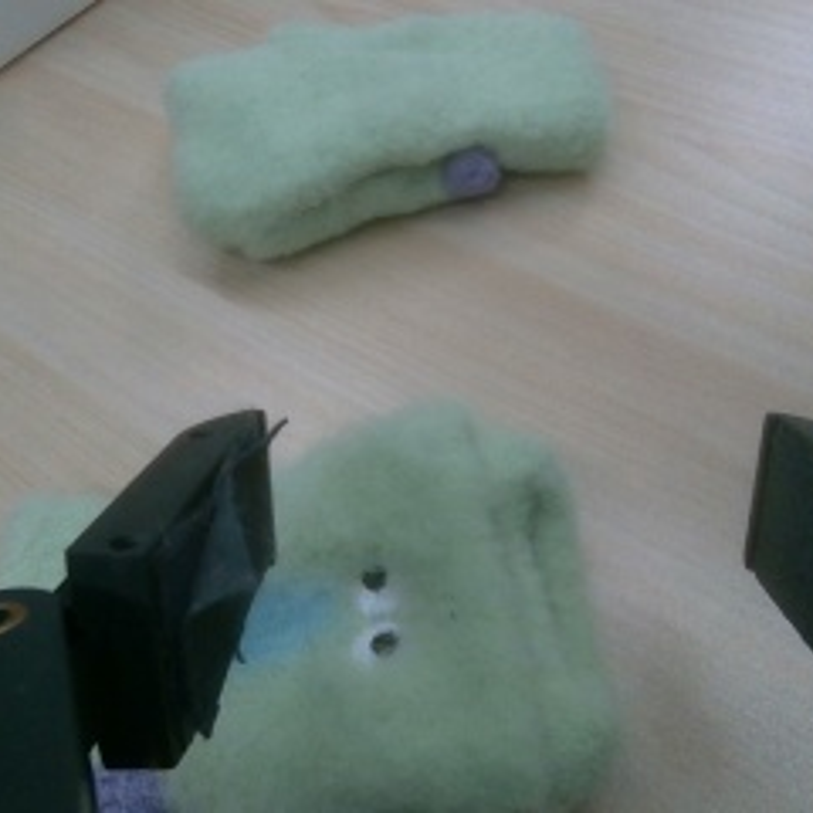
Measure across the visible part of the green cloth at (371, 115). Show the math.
Physical size ~ 11.2 cm
Edge pixels: (176, 172), (589, 52)
Apparent size = sqrt((589 - 176)**2 + (172 - 52)**2) = 430 px
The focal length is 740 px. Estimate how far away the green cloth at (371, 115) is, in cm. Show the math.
Depth = focal length * physical size / apparent size = 740 * 11.2 / 430 = 19.3 cm
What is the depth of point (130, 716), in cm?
6.8
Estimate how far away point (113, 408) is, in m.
0.169
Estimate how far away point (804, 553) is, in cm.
8.6
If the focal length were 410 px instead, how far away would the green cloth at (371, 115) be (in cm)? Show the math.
Depth = focal length * physical size / apparent size = 410 * 11.2 / 430 = 10.7 cm
